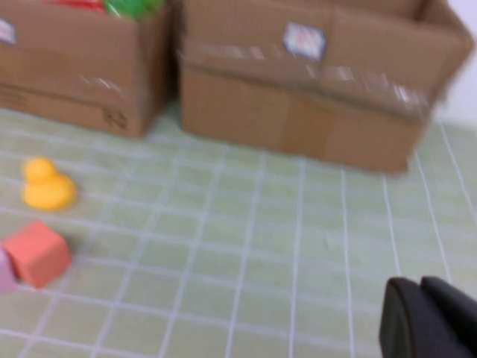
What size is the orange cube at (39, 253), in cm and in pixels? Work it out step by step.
Real size ≈ 4.8 cm
Edges: (23, 229), (55, 278)
Size in pixels = √((55 − 23)² + (278 − 229)²) = 59 px
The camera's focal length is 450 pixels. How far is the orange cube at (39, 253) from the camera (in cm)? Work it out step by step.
Distance from the camera = focal length × real size / size in pixels = 450 × 4.8 / 59 = 36.6 cm
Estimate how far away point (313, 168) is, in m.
0.54
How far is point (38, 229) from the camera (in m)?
0.37
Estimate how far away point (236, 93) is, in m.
0.51
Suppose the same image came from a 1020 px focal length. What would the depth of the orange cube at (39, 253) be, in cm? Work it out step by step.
Distance from the camera = focal length × real size / size in pixels = 1020 × 4.8 / 59 = 83.0 cm
